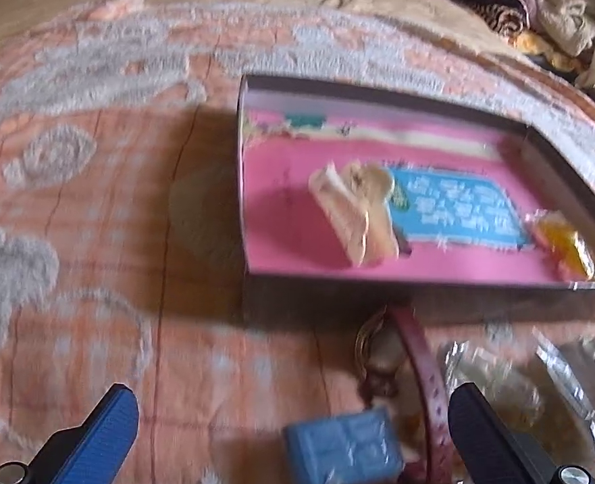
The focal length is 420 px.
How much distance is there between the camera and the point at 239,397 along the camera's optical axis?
171 millimetres

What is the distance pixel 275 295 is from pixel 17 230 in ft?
0.560

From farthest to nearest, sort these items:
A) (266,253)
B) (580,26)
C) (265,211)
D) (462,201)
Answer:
(580,26) > (462,201) > (265,211) > (266,253)

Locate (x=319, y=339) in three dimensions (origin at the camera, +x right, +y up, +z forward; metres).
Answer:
(0.011, -0.048, 0.200)

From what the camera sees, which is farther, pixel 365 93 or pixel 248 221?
pixel 365 93

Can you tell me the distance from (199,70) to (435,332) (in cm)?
35.1

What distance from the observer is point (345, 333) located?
20.5 cm

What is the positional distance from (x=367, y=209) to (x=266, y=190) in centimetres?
7.7

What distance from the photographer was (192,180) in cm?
27.1

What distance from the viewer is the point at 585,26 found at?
126.5cm

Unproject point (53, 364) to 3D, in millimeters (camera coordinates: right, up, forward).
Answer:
(-114, -55, 163)

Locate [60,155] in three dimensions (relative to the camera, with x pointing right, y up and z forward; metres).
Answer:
(-0.181, 0.070, 0.278)

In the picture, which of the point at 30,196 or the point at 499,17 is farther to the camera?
the point at 499,17

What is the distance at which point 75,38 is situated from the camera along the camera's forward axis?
1.558 ft

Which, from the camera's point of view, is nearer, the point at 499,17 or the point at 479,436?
the point at 479,436

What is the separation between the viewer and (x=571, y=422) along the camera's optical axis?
0.159 m

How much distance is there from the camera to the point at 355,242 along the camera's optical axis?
9.01 inches

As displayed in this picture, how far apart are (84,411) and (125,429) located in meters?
0.085

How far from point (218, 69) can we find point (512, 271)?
0.345m

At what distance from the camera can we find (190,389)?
169mm

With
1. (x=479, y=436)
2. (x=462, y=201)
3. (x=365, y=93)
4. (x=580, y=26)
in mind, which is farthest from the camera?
(x=580, y=26)

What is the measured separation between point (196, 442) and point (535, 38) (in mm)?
1884

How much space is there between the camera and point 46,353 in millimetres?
166
